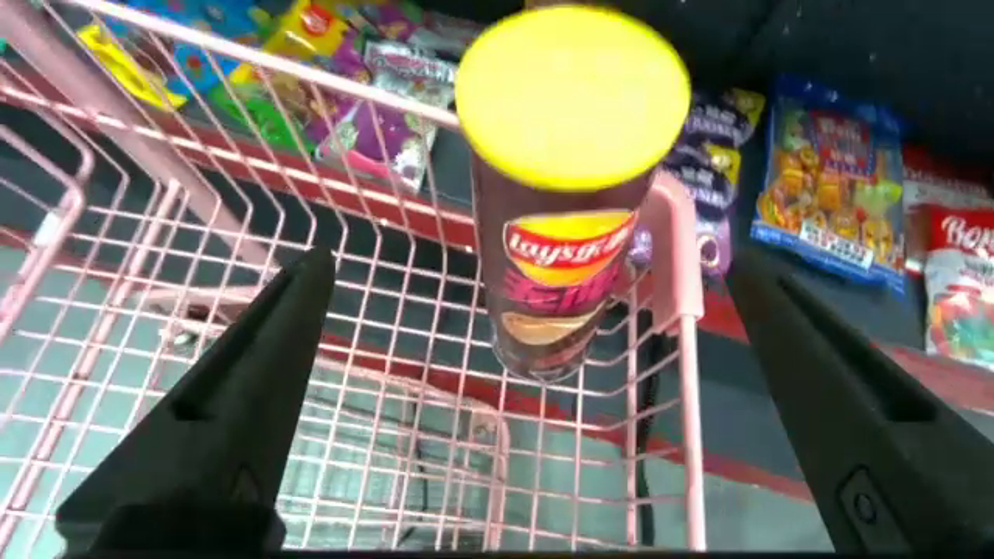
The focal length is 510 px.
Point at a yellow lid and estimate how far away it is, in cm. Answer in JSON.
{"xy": [570, 78], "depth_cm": 15.1}
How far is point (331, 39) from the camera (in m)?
0.526
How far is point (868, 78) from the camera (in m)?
0.562
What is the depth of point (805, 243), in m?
0.484
